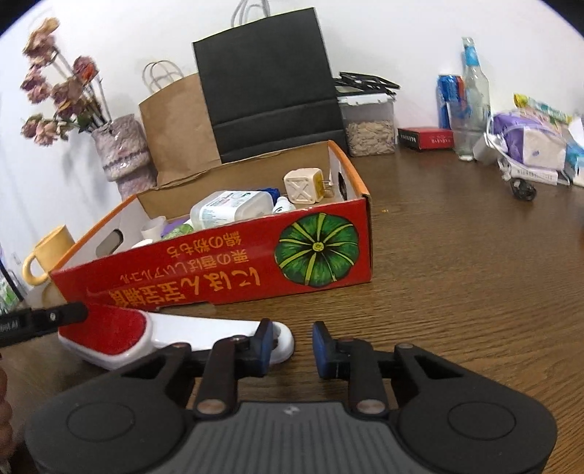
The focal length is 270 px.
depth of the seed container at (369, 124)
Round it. About 18 inches.
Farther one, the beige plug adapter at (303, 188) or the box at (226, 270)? The beige plug adapter.
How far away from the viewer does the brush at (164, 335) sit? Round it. About 6 inches.
